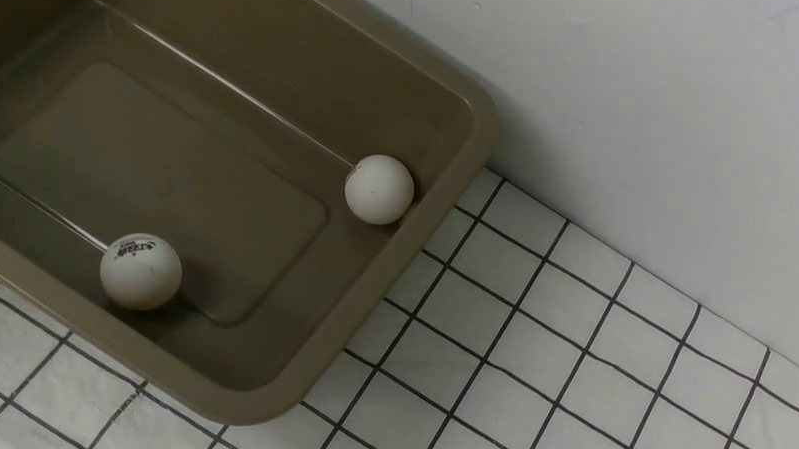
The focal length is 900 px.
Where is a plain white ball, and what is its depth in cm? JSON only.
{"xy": [377, 184], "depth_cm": 51.4}
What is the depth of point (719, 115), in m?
0.452
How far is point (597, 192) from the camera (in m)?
0.542
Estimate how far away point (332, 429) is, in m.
0.483
